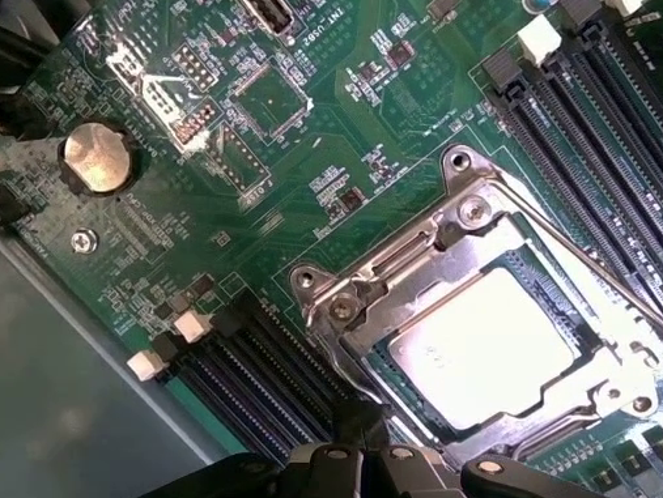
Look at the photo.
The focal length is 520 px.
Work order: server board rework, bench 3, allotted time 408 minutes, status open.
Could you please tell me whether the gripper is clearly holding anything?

No, I can't see any item clearly held by the gripper.

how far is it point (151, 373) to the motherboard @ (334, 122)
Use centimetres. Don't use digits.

nine centimetres

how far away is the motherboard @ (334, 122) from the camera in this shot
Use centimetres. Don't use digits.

fourteen centimetres

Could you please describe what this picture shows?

The picture shows a green circuit board with a shiny processor in a metal frame, black memory slots on either side and a round silver battery, with a dark gripper at the bottom edge.

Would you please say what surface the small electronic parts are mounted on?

They are mounted on a green printed circuit board.

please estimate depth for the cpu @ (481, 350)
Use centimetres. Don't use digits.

fifteen centimetres

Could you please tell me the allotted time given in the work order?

The allotted time is 408 minutes.

